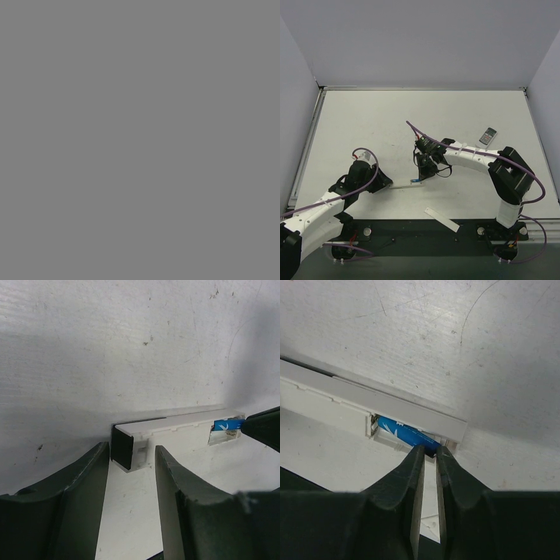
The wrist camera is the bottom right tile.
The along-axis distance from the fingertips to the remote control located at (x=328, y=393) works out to 3.3 cm.
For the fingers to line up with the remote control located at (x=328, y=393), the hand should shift 6.5 cm left.
